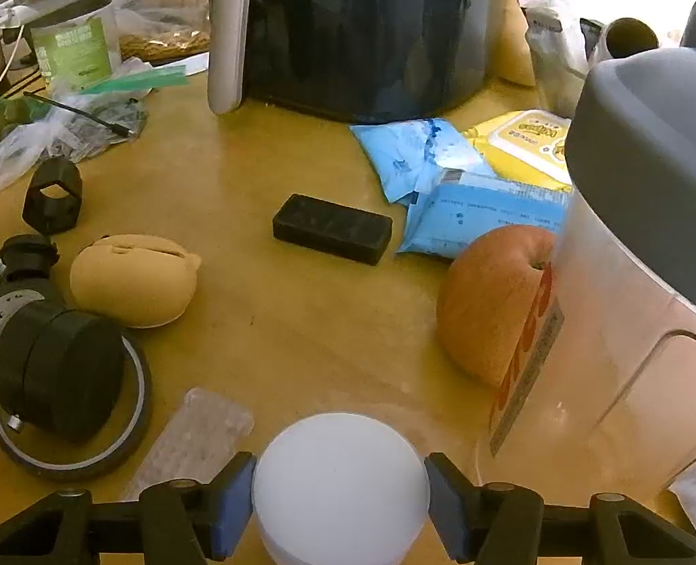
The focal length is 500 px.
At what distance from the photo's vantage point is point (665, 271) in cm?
7.9

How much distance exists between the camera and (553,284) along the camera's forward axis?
0.416ft

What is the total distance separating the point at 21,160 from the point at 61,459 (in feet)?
1.010

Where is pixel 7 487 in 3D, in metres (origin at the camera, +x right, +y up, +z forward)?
(-0.164, -0.092, 0.186)

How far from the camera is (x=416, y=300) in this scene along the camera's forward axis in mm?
283

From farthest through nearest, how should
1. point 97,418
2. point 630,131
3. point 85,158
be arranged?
point 85,158 → point 97,418 → point 630,131

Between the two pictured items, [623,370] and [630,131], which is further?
[623,370]

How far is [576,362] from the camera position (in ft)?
0.386

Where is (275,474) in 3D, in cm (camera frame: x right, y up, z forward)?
(-1.9, -5.0, 12.5)

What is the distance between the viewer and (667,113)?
0.077m

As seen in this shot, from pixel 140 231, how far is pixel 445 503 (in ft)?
0.928

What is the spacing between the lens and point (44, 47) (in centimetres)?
43.2

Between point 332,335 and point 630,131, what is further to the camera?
point 332,335

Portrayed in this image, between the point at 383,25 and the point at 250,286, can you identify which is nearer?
the point at 250,286

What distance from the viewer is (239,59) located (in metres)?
0.362

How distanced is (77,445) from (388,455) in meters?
0.154

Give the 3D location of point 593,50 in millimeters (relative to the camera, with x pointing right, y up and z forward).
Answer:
(162, 160, 284)

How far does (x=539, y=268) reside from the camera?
214 millimetres

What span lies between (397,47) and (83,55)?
0.334 m

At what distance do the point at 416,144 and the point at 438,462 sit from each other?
29.2 centimetres

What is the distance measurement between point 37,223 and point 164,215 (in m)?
0.094

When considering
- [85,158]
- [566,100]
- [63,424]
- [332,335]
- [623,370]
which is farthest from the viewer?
[85,158]

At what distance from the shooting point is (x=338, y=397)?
23.5 cm
